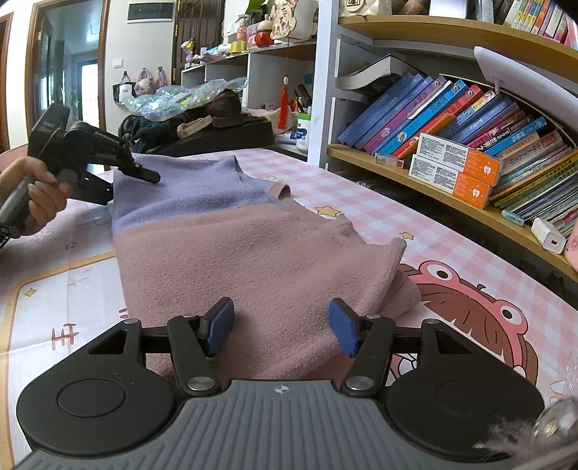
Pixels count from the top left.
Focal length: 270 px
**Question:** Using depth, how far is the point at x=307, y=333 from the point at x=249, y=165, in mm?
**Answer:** around 445 millimeters

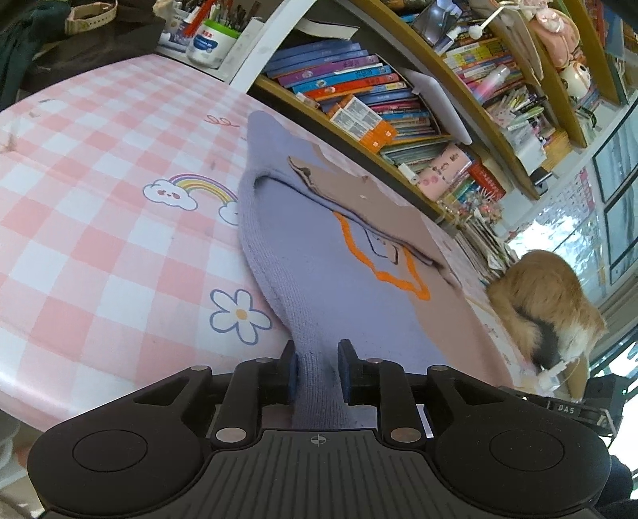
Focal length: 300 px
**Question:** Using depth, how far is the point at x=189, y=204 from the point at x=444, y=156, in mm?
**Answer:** around 707 millimeters

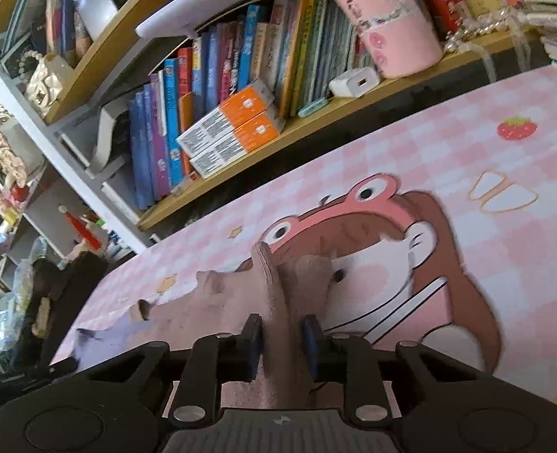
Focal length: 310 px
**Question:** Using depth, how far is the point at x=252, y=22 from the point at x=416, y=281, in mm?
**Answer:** around 385 millimeters

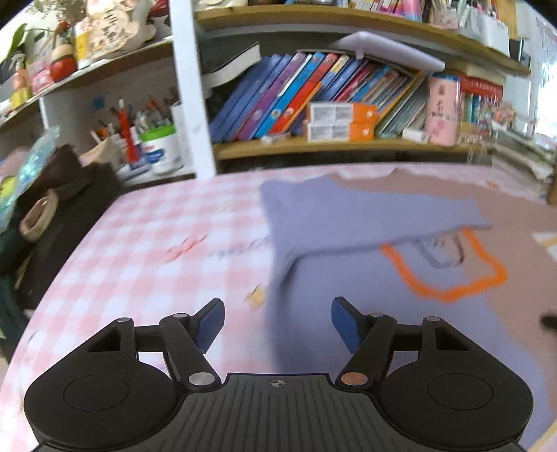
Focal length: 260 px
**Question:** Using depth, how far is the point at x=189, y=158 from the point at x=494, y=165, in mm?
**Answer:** around 776 millimeters

